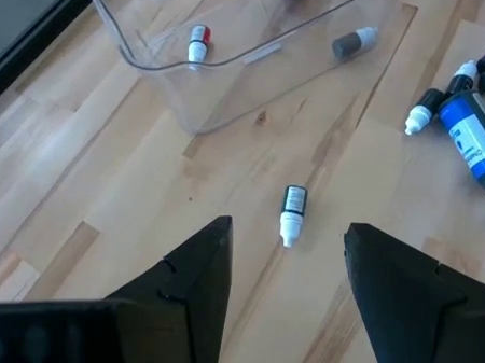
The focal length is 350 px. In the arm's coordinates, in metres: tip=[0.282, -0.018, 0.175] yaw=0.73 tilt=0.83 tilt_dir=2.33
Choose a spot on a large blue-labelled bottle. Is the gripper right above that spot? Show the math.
Large blue-labelled bottle: at (482, 147)
Spot straight below the gripper: (281, 303)
Error right in the image ≈ 0.157 m
Error up in the image ≈ 0.108 m
Image right, in the arm's axes = (cos(yaw), sin(yaw)) = (cos(0.73), sin(0.73)) = (0.745, 0.667)
Image up, in the arm's axes = (-sin(yaw), cos(yaw)) = (-0.667, 0.745)
Move = error right * image right + error up * image up = 0.157 * (0.745, 0.667) + 0.108 * (-0.667, 0.745) = (0.045, 0.185) m
Goal = tip + move = (0.282, -0.018) + (0.045, 0.185) = (0.327, 0.167) m
Length of the move = sqrt(0.045^2 + 0.185^2) = 0.190 m
Lined up (within 0.02 m)? 0.190 >= 0.02, so no
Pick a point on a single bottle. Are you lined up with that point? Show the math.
Single bottle: at (291, 212)
Spot straight below the gripper: (281, 303)
Error right in the image ≈ 0.009 m
Error up in the image ≈ 0.066 m
Image right, in the arm's axes = (cos(yaw), sin(yaw)) = (cos(0.73), sin(0.73)) = (0.745, 0.667)
Image up, in the arm's axes = (-sin(yaw), cos(yaw)) = (-0.667, 0.745)
Move = error right * image right + error up * image up = 0.009 * (0.745, 0.667) + 0.066 * (-0.667, 0.745) = (-0.037, 0.055) m
Goal = tip + move = (0.282, -0.018) + (-0.037, 0.055) = (0.245, 0.037) m
Length of the move = sqrt((-0.037)^2 + 0.055^2) = 0.066 m
Lined up (within 0.02 m)? 0.066 >= 0.02, so no
